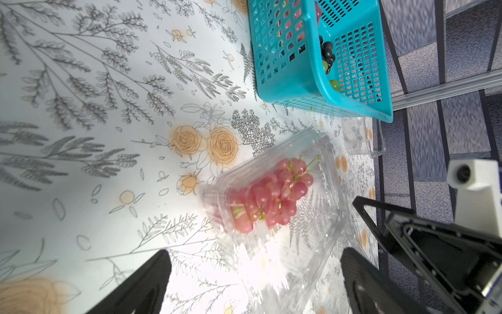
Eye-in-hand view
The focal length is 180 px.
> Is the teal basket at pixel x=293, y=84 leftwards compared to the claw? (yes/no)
No
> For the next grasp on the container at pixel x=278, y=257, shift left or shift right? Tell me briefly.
Going by the photo, right.
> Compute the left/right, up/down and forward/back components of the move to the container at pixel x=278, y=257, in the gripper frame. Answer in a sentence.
Shift 3.4 cm to the right, 13.9 cm down and 9.6 cm forward.
